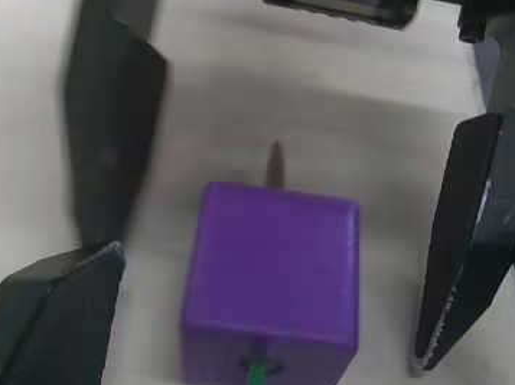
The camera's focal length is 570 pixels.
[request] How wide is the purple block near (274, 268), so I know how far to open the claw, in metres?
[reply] Something like 0.029 m.
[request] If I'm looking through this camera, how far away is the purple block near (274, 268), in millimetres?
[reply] Looks like 97 mm.
